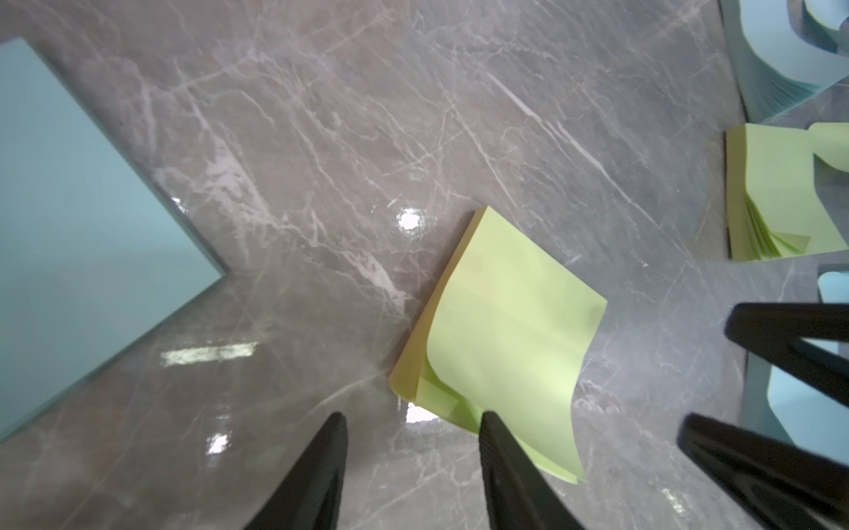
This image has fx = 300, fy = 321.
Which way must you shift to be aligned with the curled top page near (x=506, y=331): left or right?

right

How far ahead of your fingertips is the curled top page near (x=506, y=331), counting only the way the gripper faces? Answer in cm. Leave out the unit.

3.4

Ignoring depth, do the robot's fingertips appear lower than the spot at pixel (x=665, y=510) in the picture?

no

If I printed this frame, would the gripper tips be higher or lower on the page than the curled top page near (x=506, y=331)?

lower

